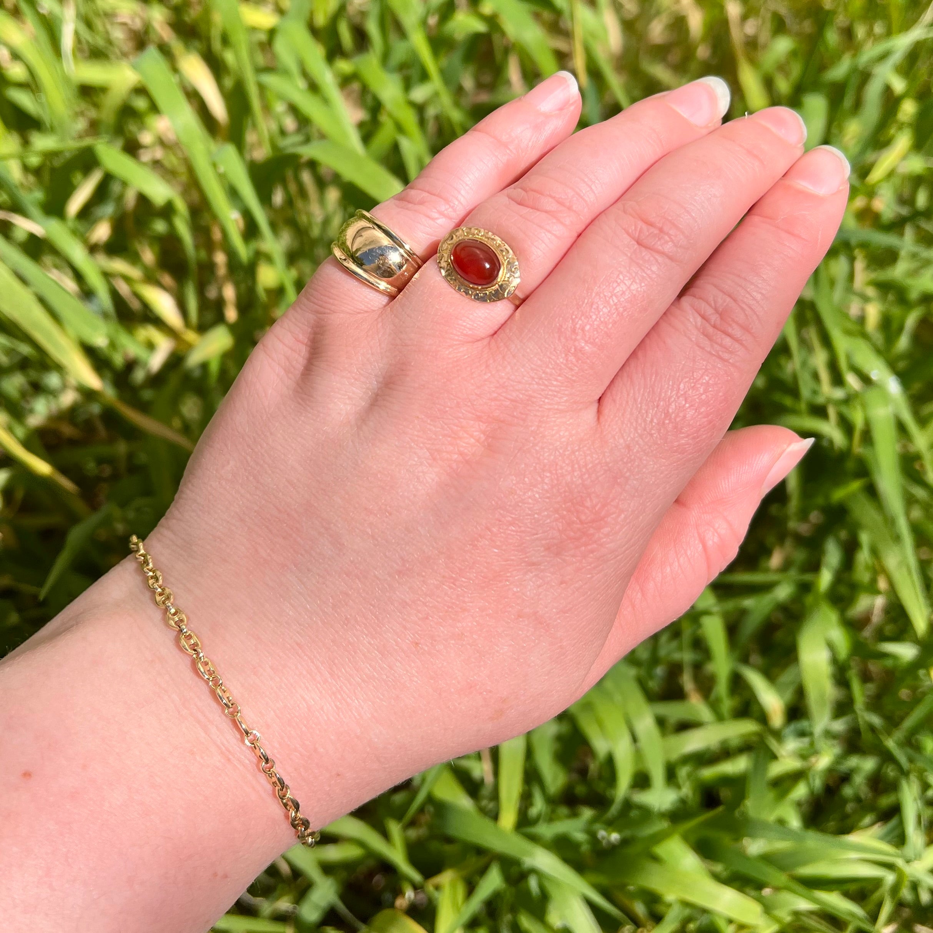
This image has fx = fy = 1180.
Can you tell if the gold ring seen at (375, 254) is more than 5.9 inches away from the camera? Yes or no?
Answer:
yes
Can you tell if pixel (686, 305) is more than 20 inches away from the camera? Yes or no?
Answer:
no
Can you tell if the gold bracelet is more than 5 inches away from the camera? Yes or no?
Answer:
yes
